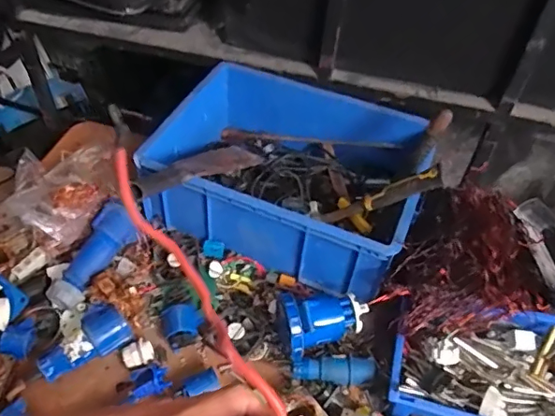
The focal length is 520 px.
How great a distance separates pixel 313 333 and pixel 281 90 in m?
0.552

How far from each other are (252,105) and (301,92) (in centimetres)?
11.7

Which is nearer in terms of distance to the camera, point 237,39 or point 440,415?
point 440,415

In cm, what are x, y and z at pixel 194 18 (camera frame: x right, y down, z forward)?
(-18.4, -41.9, 115.4)

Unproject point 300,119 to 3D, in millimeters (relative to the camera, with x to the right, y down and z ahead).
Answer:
(52, -197, 1159)

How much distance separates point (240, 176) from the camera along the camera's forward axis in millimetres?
1038

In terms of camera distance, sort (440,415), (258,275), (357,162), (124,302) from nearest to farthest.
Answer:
(440,415) → (124,302) → (258,275) → (357,162)

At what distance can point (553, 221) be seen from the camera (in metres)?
0.959

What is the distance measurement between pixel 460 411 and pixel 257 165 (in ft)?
1.862

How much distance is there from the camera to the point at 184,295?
0.904m

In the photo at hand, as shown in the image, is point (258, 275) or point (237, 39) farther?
point (237, 39)

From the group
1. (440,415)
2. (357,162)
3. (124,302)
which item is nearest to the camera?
(440,415)

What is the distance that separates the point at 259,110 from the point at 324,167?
0.211 meters

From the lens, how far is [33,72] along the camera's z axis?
1365mm

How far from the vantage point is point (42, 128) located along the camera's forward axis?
166.3cm

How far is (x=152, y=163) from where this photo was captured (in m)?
0.929

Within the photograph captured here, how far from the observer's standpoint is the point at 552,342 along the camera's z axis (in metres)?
0.815

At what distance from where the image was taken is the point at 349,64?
1.100 meters

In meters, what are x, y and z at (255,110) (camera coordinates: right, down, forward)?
(-0.048, -0.217, 1.164)

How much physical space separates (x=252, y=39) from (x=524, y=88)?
559mm

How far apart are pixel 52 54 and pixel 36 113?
0.292 meters

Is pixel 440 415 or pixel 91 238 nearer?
pixel 440 415

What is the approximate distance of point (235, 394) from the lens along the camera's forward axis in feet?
0.798
